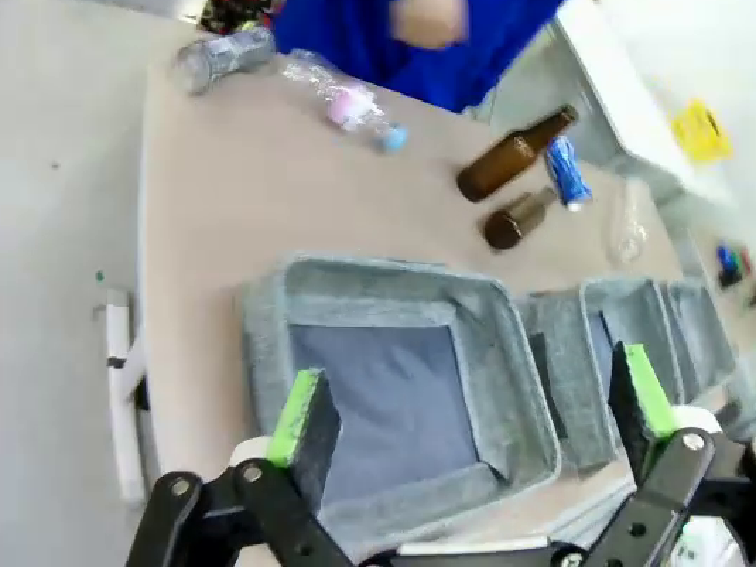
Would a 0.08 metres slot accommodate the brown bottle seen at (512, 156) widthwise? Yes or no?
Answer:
yes
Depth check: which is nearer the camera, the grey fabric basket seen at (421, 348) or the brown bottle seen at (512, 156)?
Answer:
the grey fabric basket
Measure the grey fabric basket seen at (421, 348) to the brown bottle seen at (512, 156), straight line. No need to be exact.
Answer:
about 0.28 metres
